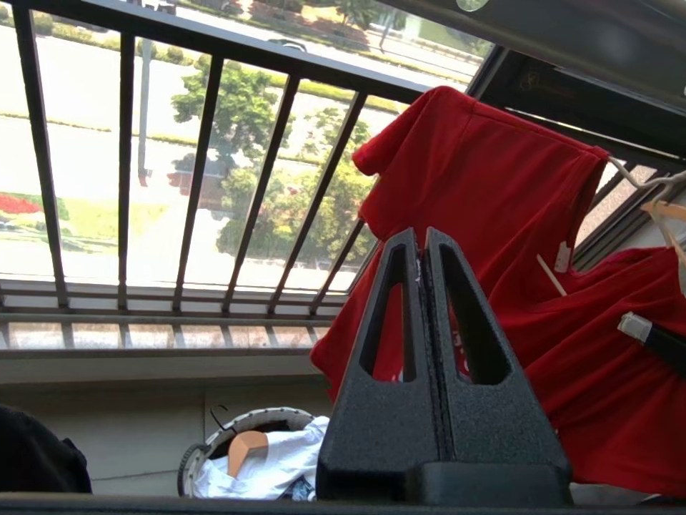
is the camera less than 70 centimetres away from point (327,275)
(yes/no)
no

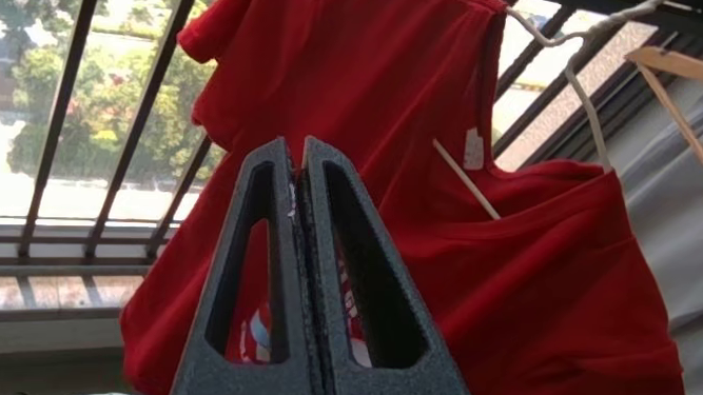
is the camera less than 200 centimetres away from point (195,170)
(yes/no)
yes

